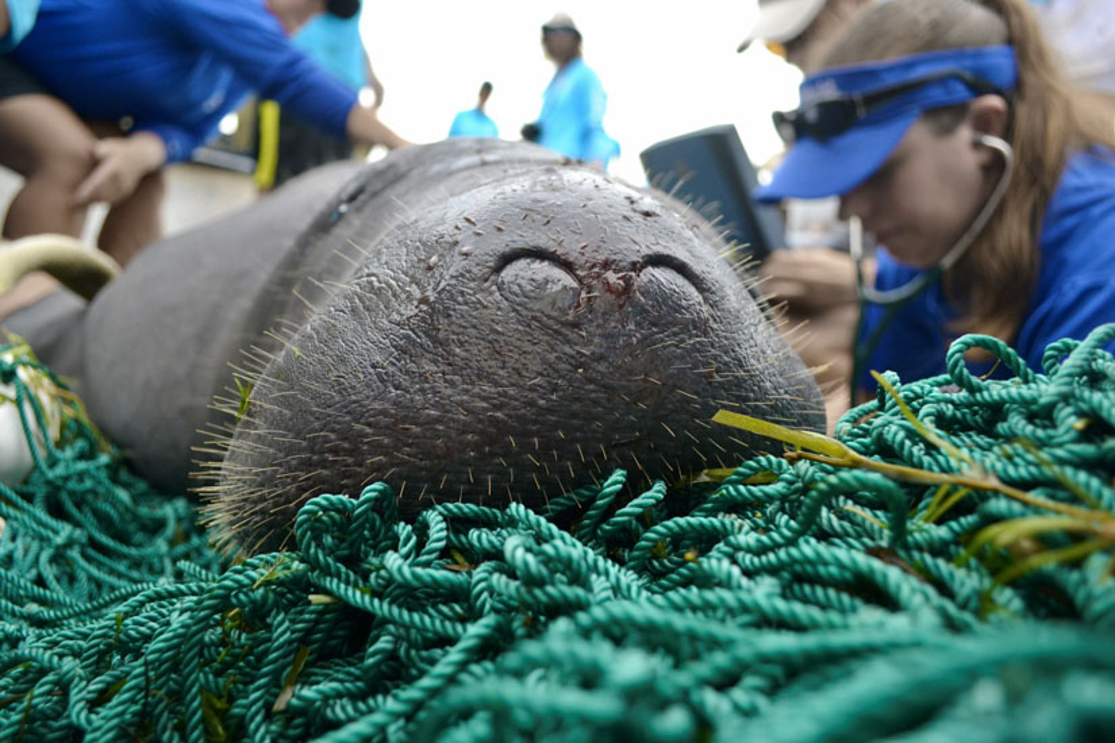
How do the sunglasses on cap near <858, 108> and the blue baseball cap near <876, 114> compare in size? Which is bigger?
the blue baseball cap
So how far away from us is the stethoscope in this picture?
97.1 cm
